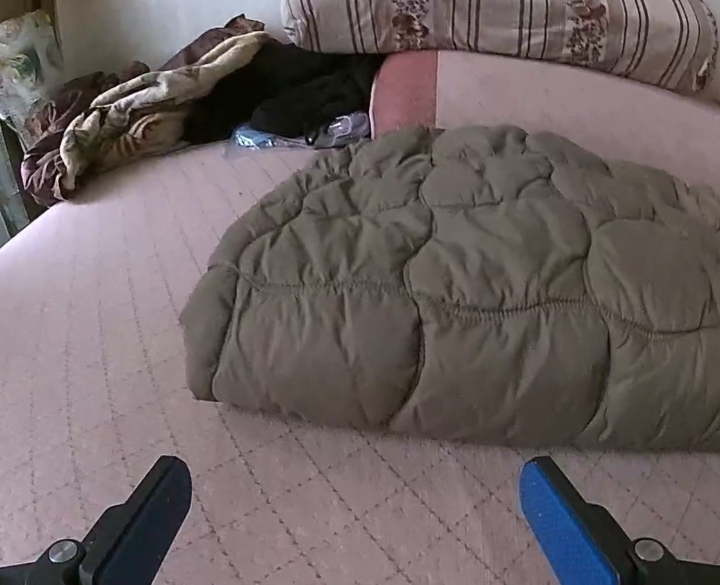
[request] Estimate how far from the lens the spot at pixel (280, 138) is. Report lengths in inches. Answer in a sentence.
[reply] It's roughly 27.2 inches from the lens.
[request] Tell me the distance from the viewpoint to the spot at pixel (80, 373). Report lengths in inches. Answer in a sentence.
[reply] I'd say 11.0 inches.
[request] Which lies at the greater depth: the spot at pixel (525, 200) or the spot at pixel (276, 342)? Answer in a sentence.
[reply] The spot at pixel (525, 200) is deeper.
[request] Does the spot at pixel (164, 233) appear closer to the camera than the spot at pixel (342, 218) in this picture?
[reply] no
[request] Find the depth of the spot at pixel (422, 300). Report lengths in inches. Tell me briefly.
[reply] Somewhere near 8.2 inches.
[request] How far off is the spot at pixel (80, 373) from the spot at pixel (342, 218) (inches)? Tell me briefly.
[reply] ~9.2 inches
